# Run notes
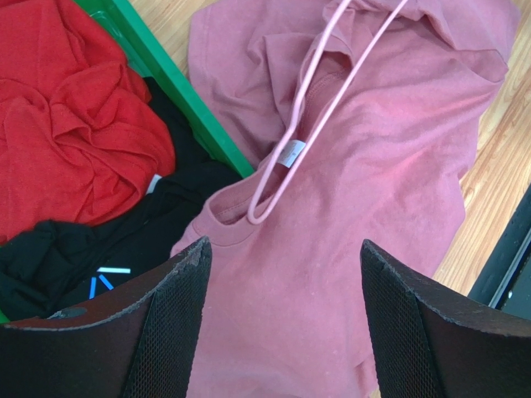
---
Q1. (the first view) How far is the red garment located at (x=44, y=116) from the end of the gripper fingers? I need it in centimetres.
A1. Roughly 24.5 centimetres.

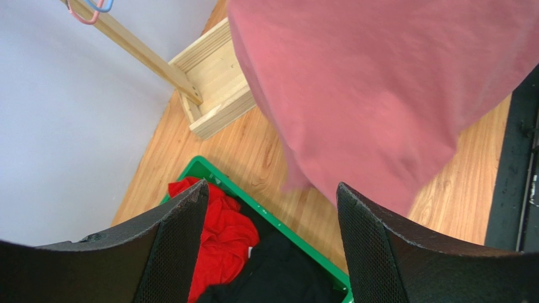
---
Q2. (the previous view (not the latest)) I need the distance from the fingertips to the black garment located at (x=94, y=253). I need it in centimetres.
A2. Around 21.4 centimetres to the black garment located at (x=94, y=253).

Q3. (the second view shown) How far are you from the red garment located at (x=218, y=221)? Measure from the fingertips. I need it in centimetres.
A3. roughly 36.1 centimetres

